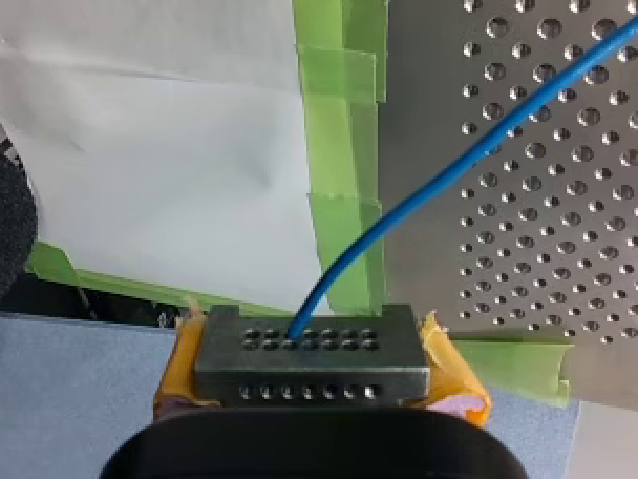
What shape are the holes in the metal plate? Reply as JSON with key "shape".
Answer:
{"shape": "round"}
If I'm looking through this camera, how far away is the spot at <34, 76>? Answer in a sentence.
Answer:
The distance between the lens and the spot at <34, 76> is 0.408 metres.
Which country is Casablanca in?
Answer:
Morocco
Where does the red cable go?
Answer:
The cable is blue, not red, and it runs from the metal block up to the top right.
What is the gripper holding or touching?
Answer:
It appears to be holding a grey metal block with rows of small holes.
